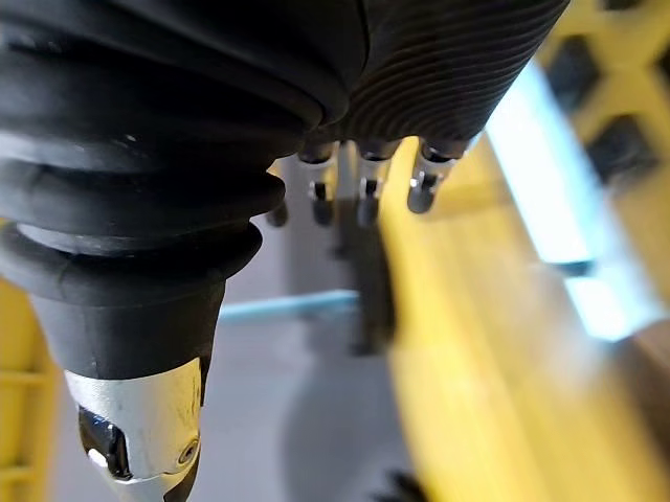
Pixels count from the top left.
Operator: Is distance camera to the point at 516,21 smaller than 10 centimeters? (Y/N)
Robot: Y
Operator: distance from camera to the point at 106,473 in centimeters? No need to be exact.
Robot: ~8 centimeters
Operator: By what amount is the point at 193,451 deeper than the point at 91,332 in centimeters? No need to be exact.
Robot: ~3 centimeters
Operator: How far is the point at 349,139 from where the picture was taken in centimeters? No need to be exact.
Robot: ~10 centimeters
